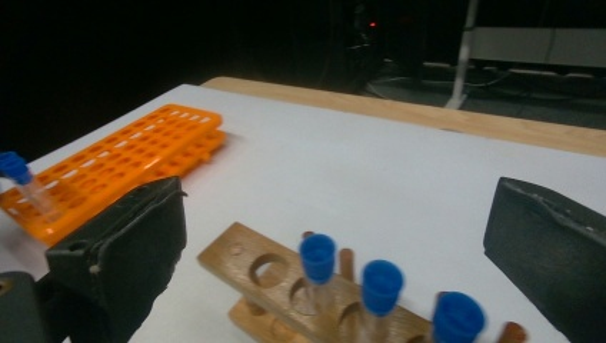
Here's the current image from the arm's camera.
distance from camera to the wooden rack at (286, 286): 167 mm
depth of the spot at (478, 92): 1773 mm
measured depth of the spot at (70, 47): 969 mm
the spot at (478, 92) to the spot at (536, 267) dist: 2009 mm
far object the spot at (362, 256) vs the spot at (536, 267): The spot at (362, 256)
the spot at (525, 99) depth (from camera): 1644 mm
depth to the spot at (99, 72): 1060 mm
